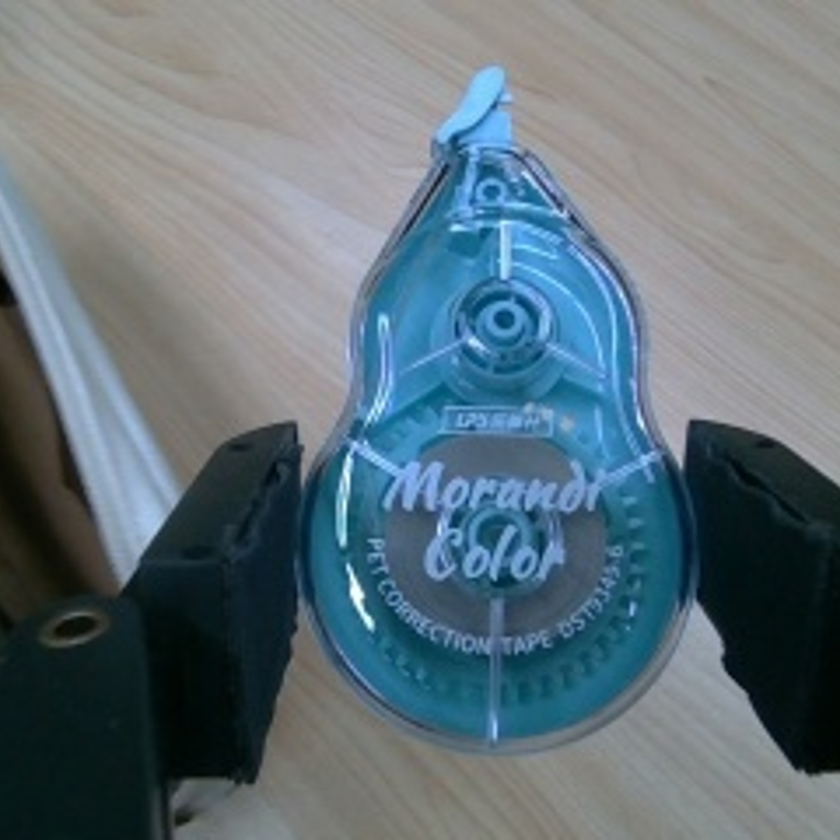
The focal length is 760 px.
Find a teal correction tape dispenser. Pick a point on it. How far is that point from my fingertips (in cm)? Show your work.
Where the fingertips would meet: pixel (486, 464), depth ≈ 11.2 cm
Teal correction tape dispenser: pixel (495, 565), depth ≈ 7.9 cm
Ahead = object depth − fingertip depth = 7.9 − 11.2 = -3.3 cm
Right of the fingertips ≈ -0.2 cm
Down from the fingertips ≈ 0.9 cm
Distance = √(ahead² + right² + down²) = √((-3.3)² + (-0.2)² + 0.9²) = 3.4 cm
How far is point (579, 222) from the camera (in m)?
0.089
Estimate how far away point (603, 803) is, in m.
0.220
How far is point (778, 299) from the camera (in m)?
0.297
